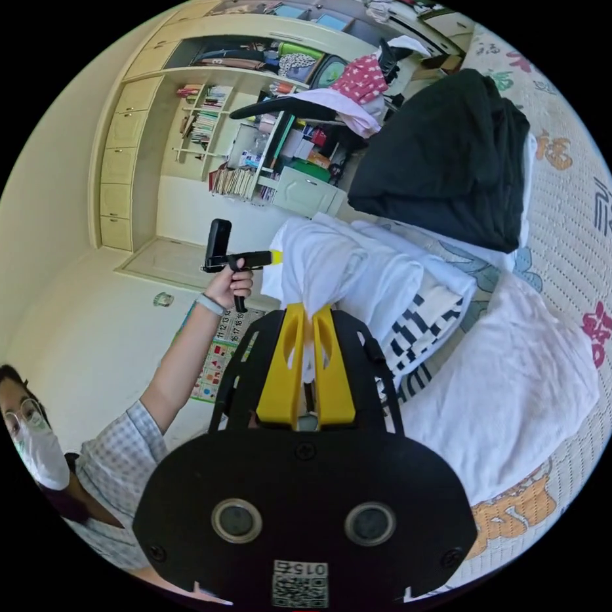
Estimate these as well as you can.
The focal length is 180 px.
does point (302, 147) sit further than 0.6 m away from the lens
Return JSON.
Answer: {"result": true}
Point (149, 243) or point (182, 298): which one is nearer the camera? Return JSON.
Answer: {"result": "point (182, 298)"}
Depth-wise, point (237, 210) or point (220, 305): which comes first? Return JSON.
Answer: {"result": "point (220, 305)"}
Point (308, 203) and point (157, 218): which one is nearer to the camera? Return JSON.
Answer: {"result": "point (308, 203)"}
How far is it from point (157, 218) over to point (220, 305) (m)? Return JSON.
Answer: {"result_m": 2.42}
